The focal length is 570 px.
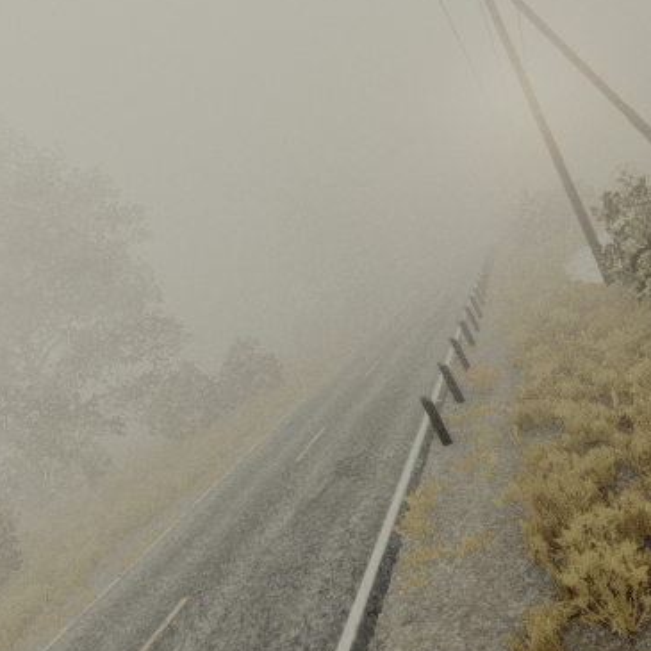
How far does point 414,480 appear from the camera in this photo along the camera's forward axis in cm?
1025

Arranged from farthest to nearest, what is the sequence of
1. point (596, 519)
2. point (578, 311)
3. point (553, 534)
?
point (578, 311) → point (553, 534) → point (596, 519)

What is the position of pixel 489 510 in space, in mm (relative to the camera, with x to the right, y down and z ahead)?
(2310, 2552, 8132)

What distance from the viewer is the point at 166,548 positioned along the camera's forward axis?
1349 cm

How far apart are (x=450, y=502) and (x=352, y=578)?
2.00 m

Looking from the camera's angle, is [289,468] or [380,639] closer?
[380,639]

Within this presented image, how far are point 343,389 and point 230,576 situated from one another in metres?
11.9

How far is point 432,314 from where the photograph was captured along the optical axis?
29.6 m

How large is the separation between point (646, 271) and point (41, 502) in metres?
32.1

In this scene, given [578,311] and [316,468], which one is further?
[578,311]

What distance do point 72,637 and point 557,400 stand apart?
969cm

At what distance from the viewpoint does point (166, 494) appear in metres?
19.7

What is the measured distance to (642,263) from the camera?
33.9 ft

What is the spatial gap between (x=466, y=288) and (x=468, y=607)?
1161 inches

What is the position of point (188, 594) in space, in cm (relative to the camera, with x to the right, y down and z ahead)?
(-223, 440, 1002)

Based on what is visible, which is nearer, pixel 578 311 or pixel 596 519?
pixel 596 519

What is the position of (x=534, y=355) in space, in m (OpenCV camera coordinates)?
(4.95, 0.68, 13.36)

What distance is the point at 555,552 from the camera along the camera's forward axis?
653 cm

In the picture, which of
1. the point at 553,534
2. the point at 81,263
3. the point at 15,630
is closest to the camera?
the point at 553,534
